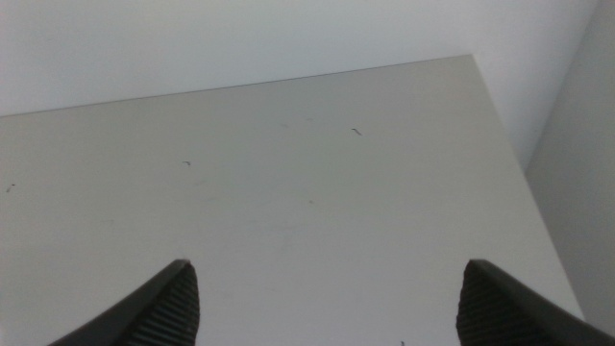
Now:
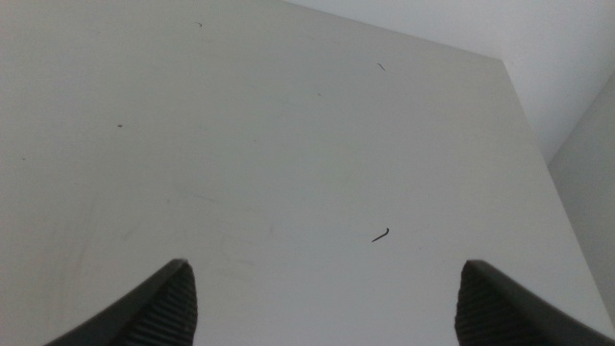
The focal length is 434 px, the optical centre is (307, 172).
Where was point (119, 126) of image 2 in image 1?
hidden
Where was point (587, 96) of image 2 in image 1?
[568, 56]
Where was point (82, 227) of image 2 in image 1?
out of view
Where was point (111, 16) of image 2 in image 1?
[123, 195]
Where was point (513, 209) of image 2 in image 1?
[512, 270]
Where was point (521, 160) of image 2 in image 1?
[511, 201]
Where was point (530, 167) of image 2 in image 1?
[521, 208]
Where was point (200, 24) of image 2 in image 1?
[195, 163]
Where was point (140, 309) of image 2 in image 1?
on the gripper
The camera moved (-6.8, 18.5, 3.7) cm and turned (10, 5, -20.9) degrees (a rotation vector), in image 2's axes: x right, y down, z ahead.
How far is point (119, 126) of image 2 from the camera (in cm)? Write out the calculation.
Match in image 1: hidden, so can't triangulate
Depth ≈ 33.0 cm
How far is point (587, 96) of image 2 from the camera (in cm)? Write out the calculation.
Match in image 1: (568, 56)
Lens distortion: small
Corrected for the turn = (568, 56) rotated by (-10, -5, 20.9) degrees = (526, 223)
Shift in y = 223 − 96 = 127 px
Pixels from centre = 223 − 172 = 51 px
Depth = (focal length × move down − pixels from centre × move ahead) / shift = (434 × 18.5 − 51 × 3.7) / 127 = (8029 − 188.7) / 127 = 7840.3 / 127 = 61.7 cm
